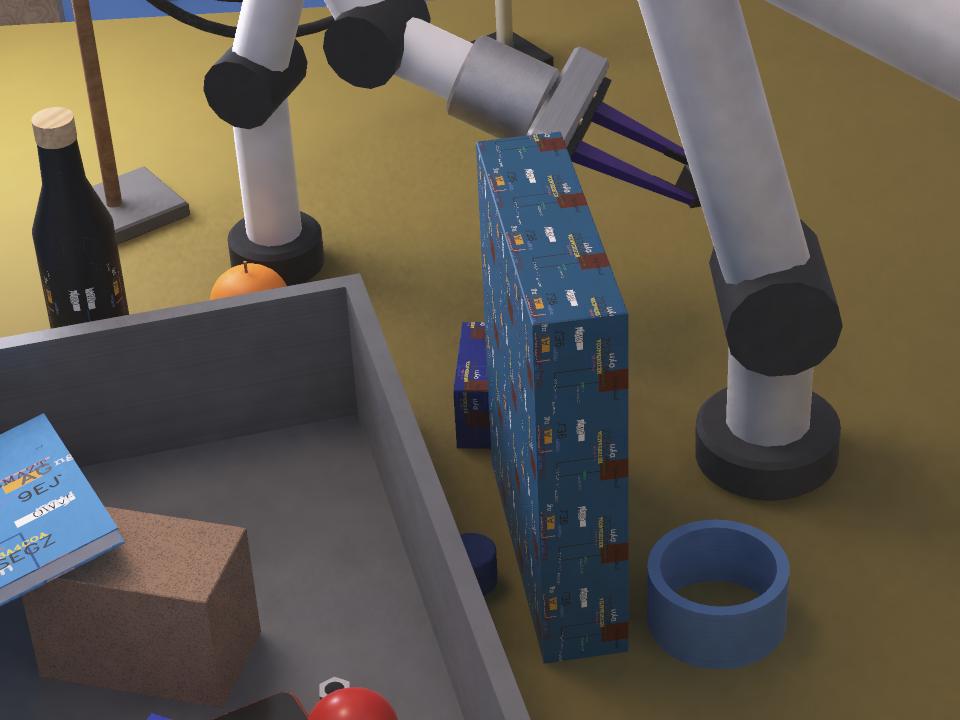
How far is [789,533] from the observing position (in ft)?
4.96

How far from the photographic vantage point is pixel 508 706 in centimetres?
122.5

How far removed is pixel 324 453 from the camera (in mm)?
1598

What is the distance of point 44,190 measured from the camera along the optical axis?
157.8cm

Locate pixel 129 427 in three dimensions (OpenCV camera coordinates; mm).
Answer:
(-256, 49, 1587)

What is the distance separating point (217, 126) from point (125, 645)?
0.72 meters

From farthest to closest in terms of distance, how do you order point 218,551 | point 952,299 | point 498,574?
1. point 952,299
2. point 498,574
3. point 218,551

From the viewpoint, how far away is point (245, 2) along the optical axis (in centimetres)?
163.6

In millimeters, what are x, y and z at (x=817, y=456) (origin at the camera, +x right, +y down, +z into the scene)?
(237, 68, 1526)

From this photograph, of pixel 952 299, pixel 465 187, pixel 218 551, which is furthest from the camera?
pixel 465 187

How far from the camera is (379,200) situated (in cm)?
187.5

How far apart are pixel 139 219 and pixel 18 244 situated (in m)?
0.10

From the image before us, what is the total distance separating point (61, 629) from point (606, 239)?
2.054 ft

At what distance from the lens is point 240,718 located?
137.6 centimetres

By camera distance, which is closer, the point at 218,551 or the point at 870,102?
the point at 218,551

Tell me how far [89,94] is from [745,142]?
2.109 ft

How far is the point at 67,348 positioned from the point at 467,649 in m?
0.41

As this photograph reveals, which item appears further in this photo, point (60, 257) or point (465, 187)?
point (465, 187)

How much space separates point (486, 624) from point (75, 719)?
0.30 metres

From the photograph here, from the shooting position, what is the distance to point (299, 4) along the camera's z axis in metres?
1.63

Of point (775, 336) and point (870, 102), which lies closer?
point (775, 336)

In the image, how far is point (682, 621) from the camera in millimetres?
1394

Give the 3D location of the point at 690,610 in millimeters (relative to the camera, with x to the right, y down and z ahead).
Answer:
(134, 160, 1385)
